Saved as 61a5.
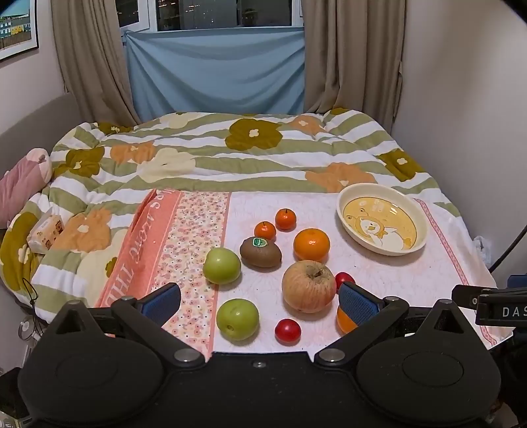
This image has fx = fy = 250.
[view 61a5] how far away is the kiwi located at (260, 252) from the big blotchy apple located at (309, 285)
about 4.0 inches

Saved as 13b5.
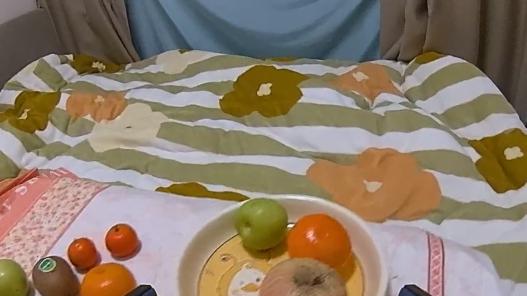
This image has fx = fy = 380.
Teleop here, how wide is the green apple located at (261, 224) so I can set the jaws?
about 2.2 inches

